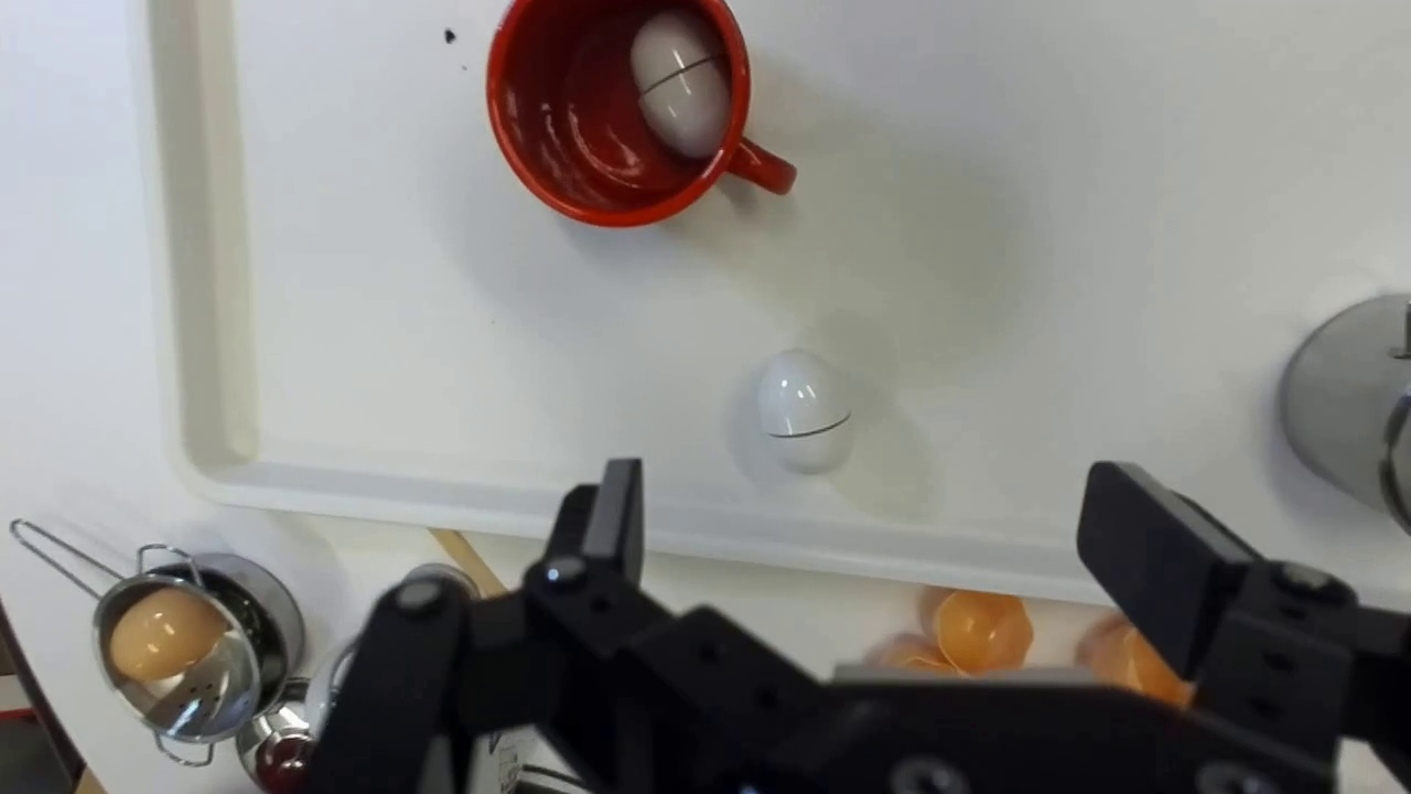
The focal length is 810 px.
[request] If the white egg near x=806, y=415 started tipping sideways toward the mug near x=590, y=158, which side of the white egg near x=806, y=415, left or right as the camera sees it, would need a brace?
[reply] left
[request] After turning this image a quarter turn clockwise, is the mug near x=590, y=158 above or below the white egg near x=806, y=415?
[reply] above
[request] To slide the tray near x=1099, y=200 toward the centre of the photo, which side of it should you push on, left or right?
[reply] right
